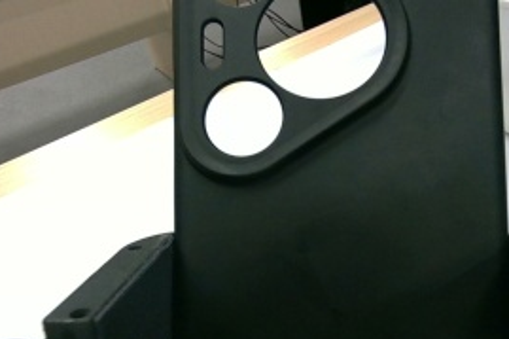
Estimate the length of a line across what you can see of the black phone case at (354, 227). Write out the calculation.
Physical size ≈ 6.9 cm
Edges: (176, 227), (506, 227)
Size in pixels = 506 − 176 = 330 px
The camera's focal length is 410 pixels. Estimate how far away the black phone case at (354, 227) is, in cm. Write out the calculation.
Depth = focal length × physical size ÷ size in pixels = 410 × 6.9 ÷ 330 = 8.6 cm
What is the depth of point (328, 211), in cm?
8.5
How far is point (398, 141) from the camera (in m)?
0.085
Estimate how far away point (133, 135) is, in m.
0.413
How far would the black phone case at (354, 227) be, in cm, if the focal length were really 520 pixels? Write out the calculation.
Depth = focal length × physical size ÷ size in pixels = 520 × 6.9 ÷ 330 = 10.9 cm
